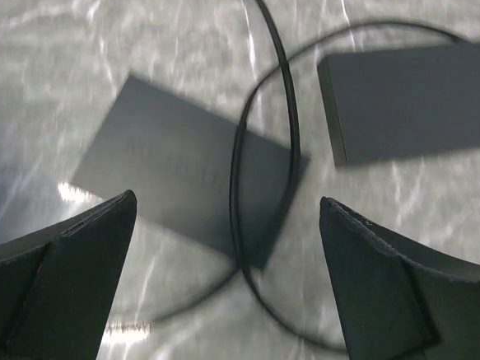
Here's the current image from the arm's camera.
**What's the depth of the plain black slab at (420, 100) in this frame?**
approx. 27.6 centimeters

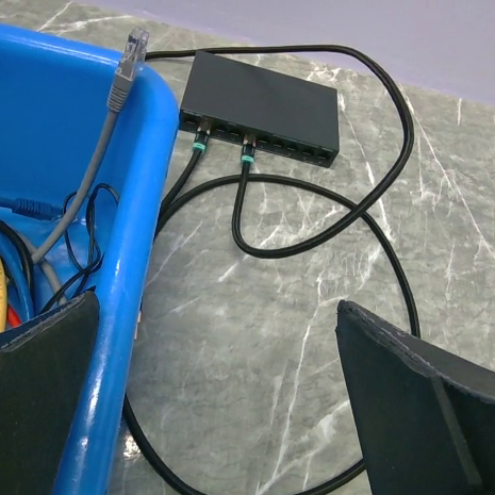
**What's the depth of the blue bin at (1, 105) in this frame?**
approx. 23.9 centimeters

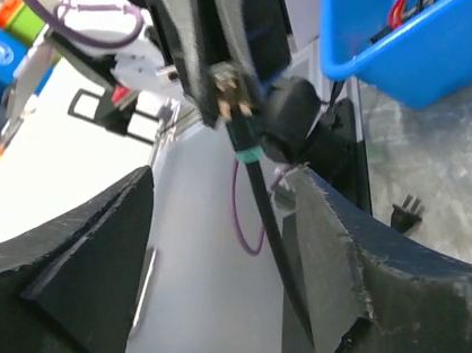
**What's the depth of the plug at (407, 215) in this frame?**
approx. 42.9 centimeters

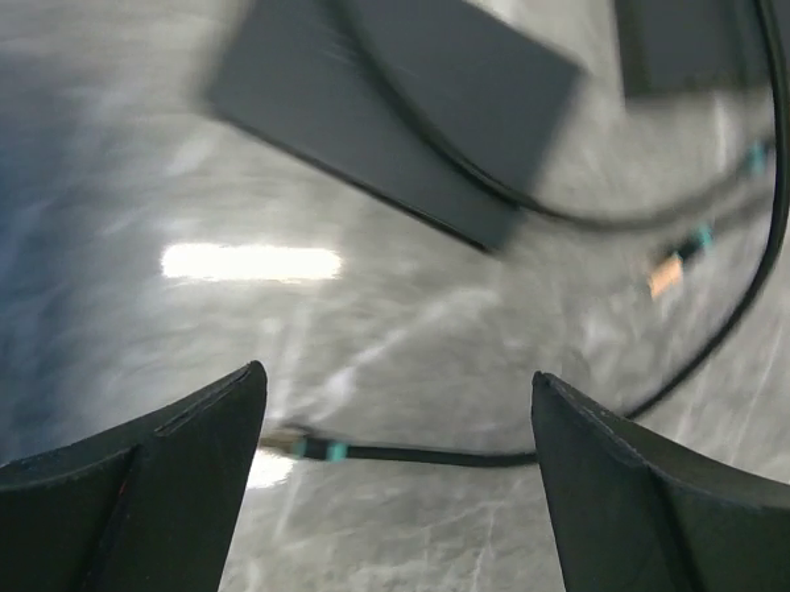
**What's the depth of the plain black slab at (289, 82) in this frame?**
approx. 23.3 centimeters

